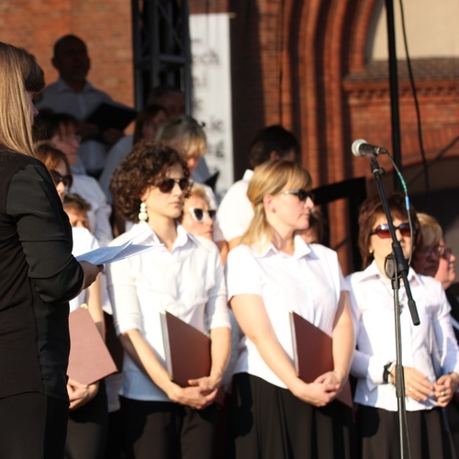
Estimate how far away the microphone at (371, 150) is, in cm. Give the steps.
Opposite edges: (351, 150), (388, 151)
Physical size parallel to the image plane ≈ 15.7 cm
Size in pixels = √((388 - 351)² + (151 - 150)²) = 37 px
Focal length ≈ 1790 px
Distance from the camera = focal length × physical size / size in pixels = 1790 × 15.7 / 37 = 759.5 cm
